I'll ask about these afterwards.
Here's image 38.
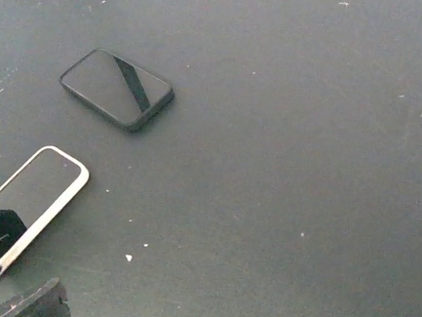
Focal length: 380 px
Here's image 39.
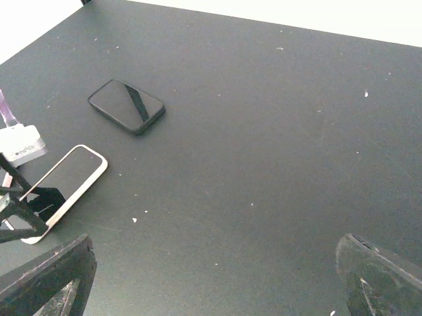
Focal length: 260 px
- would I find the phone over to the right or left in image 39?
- left
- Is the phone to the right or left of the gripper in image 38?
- left
